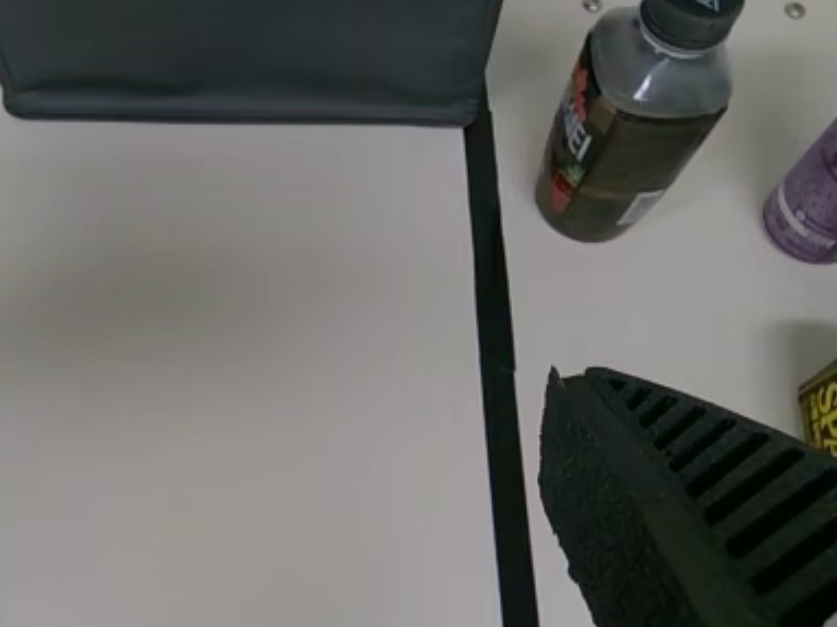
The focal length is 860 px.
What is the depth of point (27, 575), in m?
0.424
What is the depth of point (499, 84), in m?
0.561
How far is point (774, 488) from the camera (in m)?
0.082
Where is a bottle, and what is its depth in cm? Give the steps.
Location: (645, 99)
Opposite edges: (572, 72), (713, 125)
Size in the image = √((713 - 572)² + (125 - 72)²) = 151 px
Actual size ≈ 7.2 cm
Depth = focal length × actual size / size in the image = 860 × 7.2 / 151 = 41.0 cm
